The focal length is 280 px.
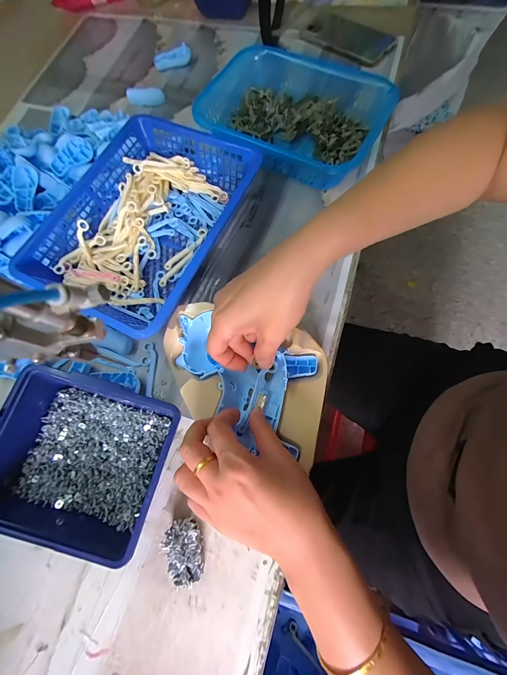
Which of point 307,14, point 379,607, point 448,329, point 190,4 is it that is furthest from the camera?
point 448,329

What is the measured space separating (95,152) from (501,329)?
129.6 cm

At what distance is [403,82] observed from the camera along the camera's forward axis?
40.17 inches

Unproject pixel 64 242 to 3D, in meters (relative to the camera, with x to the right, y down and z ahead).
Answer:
(-0.252, -0.127, 0.370)

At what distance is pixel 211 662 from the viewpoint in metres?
0.259

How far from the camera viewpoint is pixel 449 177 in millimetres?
240

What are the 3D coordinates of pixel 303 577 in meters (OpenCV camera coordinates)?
(0.036, 0.170, 0.197)

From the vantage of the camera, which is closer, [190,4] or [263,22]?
[263,22]

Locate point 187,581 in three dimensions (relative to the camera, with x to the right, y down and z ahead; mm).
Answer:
(-64, 234, 266)

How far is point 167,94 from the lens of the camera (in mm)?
493

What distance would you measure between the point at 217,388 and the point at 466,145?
0.995 feet

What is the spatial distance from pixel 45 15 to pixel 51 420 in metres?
1.033

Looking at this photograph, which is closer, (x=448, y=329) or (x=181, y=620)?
(x=181, y=620)

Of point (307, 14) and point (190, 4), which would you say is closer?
point (307, 14)

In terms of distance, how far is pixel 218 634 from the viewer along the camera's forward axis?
0.264 metres

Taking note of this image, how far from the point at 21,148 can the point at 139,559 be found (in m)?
0.566

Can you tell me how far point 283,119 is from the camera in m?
0.435

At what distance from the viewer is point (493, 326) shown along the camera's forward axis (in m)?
1.004

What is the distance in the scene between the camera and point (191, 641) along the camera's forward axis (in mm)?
264

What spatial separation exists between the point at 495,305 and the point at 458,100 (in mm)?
689

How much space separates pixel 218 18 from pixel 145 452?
81.1 centimetres

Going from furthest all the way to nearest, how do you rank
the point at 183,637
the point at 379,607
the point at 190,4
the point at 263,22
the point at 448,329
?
the point at 448,329 → the point at 190,4 → the point at 263,22 → the point at 183,637 → the point at 379,607

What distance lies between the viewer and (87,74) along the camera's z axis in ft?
1.721
